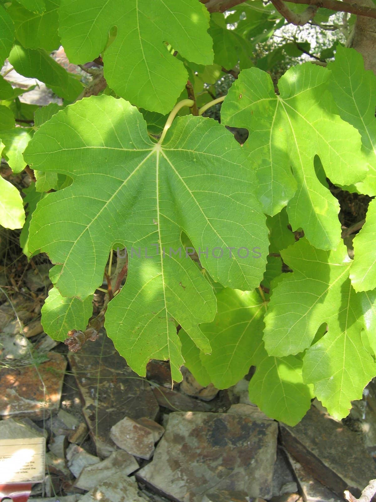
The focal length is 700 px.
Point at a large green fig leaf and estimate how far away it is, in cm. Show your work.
Location: (147, 220)
Edge pixels: (75, 103), (209, 350)
Span in the image = √((209 - 75)² + (350 - 103)²) = 281 px
Real span ≈ 23.9 cm
Distance from the camera = focal length × real span / span in the image = 700 × 23.9 / 281 = 59.5 cm
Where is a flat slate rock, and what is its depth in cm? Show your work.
Location: (109, 390)
Edge pixels: (94, 341), (115, 449)
Span in the image = √((115 - 94)² + (449 - 341)²) = 110 px
Real span ≈ 17.0 cm
Distance from the camera = focal length × real span / span in the image = 700 × 17.0 / 110 = 108.2 cm
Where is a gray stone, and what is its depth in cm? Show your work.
Location: (213, 456)
Edge pixels: (137, 473), (275, 448)
Span in the image = √((275 - 137)² + (473 - 448)²) = 140 px
Real span ≈ 19.8 cm
Distance from the camera = focal length × real span / span in the image = 700 × 19.8 / 140 = 99.0 cm
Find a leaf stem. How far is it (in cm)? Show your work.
Location: (173, 115)
Edge pixels: (157, 143), (187, 99)
Span in the image = √((187 - 157)² + (143 - 99)²) = 53 px
Real span ≈ 4.9 cm
Distance from the camera = focal length × real span / span in the image = 700 × 4.9 / 53 = 64.7 cm
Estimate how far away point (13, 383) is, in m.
1.074
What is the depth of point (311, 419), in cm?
103.6
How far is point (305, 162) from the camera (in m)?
0.634
